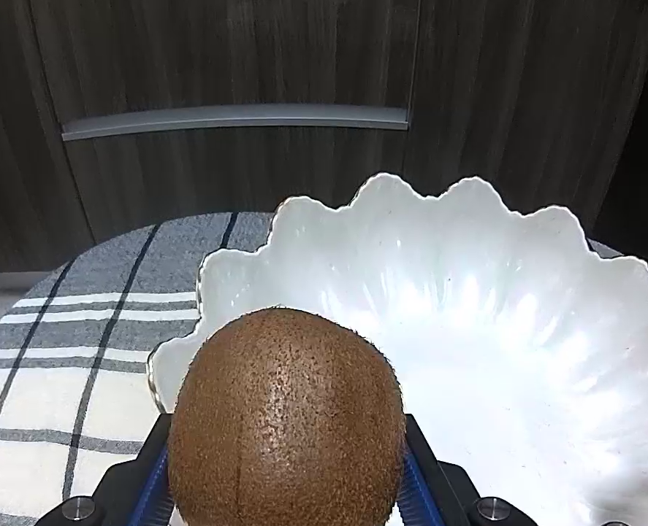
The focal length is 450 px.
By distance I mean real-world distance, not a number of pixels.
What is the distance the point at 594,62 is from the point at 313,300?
684mm

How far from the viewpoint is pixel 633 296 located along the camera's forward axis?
0.228 meters

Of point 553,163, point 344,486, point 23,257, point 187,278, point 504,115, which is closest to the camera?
point 344,486

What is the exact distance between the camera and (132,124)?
2.210 ft

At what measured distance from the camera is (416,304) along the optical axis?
27.6cm

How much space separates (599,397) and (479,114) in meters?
0.567

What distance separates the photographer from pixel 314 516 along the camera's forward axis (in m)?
0.075

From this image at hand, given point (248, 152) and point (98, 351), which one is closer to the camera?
point (98, 351)

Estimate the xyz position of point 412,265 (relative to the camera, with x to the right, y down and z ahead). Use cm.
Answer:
(5.5, 0.1, 27.8)

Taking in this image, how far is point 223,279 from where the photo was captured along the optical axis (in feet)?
0.716

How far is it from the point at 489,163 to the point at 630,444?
2.046ft

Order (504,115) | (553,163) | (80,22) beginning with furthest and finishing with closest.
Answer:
(553,163) → (504,115) → (80,22)

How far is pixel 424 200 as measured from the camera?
281 millimetres

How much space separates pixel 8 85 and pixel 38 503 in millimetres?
719

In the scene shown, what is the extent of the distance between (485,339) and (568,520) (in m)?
0.123

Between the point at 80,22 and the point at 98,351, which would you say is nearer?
the point at 98,351

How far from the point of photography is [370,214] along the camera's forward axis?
0.900ft

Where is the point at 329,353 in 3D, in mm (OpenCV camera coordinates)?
(1, 19, 92)

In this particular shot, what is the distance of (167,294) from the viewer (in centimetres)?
29.3

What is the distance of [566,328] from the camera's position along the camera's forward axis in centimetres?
25.3

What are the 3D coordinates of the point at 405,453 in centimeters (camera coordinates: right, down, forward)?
(1.9, 4.3, 9.4)

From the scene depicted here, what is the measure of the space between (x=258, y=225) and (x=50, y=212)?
0.649m

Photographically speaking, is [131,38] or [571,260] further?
[131,38]
